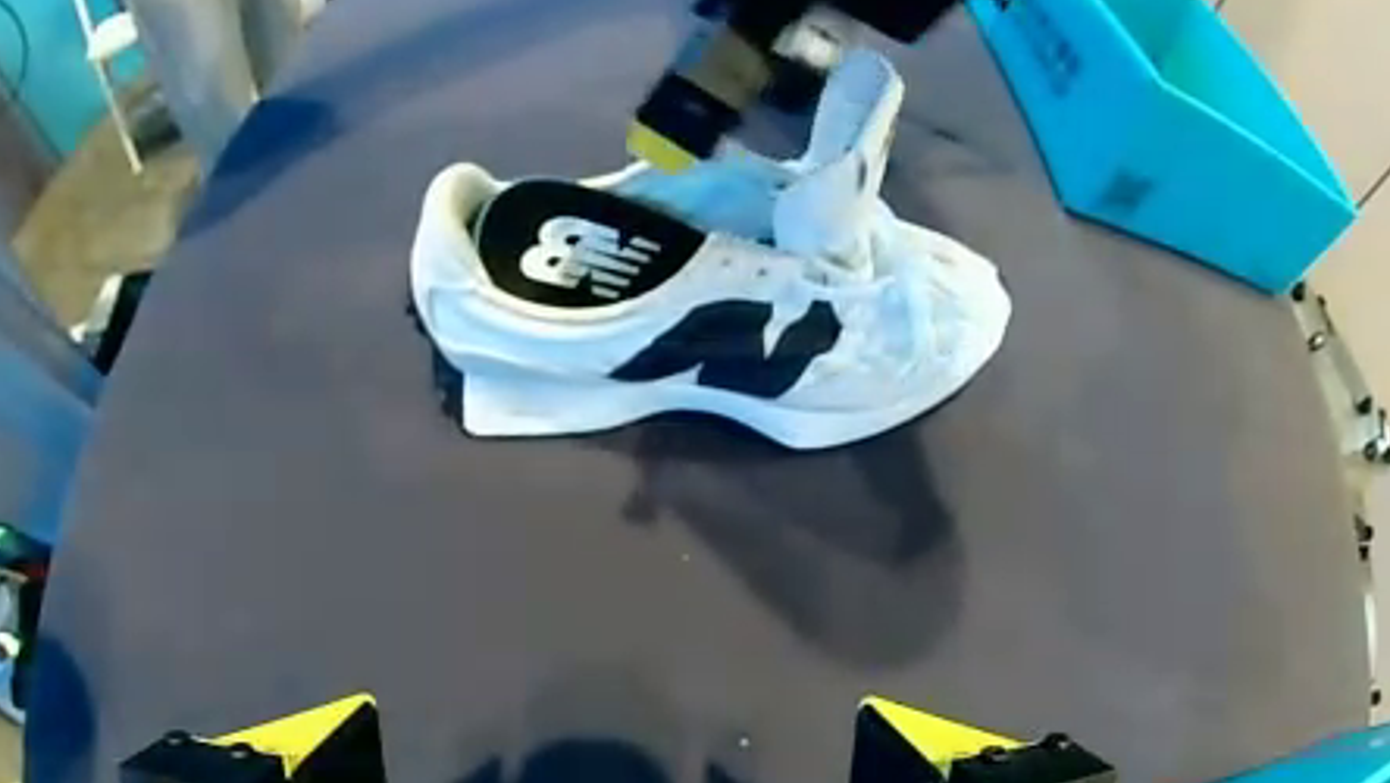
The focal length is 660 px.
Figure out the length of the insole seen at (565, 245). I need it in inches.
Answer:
3 in
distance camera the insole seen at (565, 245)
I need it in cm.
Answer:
25 cm
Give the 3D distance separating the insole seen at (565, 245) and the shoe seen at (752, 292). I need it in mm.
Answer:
76 mm
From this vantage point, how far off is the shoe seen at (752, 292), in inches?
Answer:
10 in
